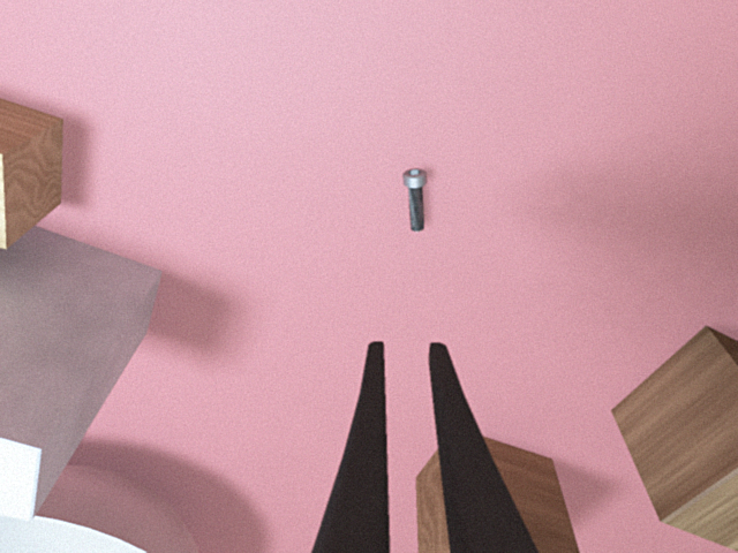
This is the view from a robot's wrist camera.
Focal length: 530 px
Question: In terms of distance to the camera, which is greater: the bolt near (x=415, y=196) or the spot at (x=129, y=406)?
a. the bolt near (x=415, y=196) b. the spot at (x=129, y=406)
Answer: b

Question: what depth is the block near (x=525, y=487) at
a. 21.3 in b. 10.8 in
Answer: b

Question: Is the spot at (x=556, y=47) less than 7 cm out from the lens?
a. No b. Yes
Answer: a

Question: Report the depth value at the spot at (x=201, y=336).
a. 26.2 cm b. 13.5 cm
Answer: a

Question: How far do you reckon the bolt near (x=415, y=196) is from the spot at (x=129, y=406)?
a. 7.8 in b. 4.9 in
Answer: a

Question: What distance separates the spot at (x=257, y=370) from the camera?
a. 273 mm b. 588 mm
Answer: a

